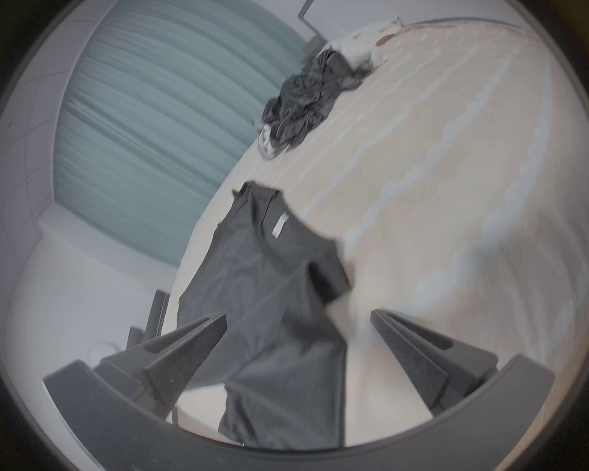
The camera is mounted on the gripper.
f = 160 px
> Checking: how far is the surface at (x=402, y=212) from my camera right now (millimetres)?
108 millimetres
> Out of the surface at (x=226, y=346) and the surface at (x=161, y=269), which one is the farther away?
the surface at (x=161, y=269)
> i need the depth for the surface at (x=258, y=283)
Use millimetres.
201 millimetres
> ok so the surface at (x=195, y=335) and the surface at (x=228, y=133), which one is further away from the camera in this shot
the surface at (x=228, y=133)
